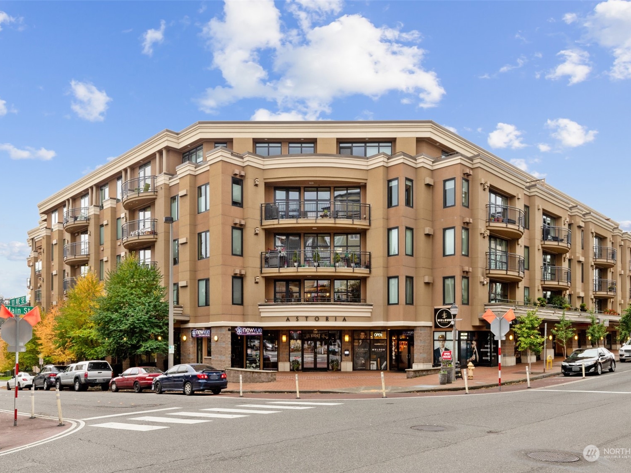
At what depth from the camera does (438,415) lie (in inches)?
632

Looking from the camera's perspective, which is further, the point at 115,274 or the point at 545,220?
the point at 545,220

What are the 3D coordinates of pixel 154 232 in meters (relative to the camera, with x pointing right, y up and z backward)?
(-11.16, 0.26, -42.34)

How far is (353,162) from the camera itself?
38.7m

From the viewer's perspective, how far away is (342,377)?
3339 centimetres

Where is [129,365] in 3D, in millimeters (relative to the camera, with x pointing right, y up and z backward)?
(-13346, -9224, -43700)

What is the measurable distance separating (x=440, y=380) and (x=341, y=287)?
43.0 feet

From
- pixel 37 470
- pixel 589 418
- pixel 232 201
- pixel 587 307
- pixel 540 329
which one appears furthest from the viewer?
pixel 587 307

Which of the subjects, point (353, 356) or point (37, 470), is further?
point (353, 356)

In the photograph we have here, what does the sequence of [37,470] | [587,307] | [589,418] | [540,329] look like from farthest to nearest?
1. [587,307]
2. [540,329]
3. [589,418]
4. [37,470]

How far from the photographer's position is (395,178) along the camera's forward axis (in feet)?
125

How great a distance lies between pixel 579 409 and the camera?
16829mm

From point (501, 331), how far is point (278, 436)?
1446cm

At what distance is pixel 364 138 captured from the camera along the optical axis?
4069 centimetres

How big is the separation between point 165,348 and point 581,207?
46.2 metres

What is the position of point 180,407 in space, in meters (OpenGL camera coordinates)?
(-4.46, -5.66, -20.24)

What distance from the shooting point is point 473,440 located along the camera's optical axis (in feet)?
39.5

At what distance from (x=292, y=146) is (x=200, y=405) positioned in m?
24.4

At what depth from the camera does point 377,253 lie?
125 ft

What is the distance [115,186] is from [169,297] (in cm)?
2186

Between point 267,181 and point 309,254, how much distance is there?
17.7 feet

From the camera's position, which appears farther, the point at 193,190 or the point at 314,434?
the point at 193,190

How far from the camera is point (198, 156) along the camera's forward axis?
42.3 meters
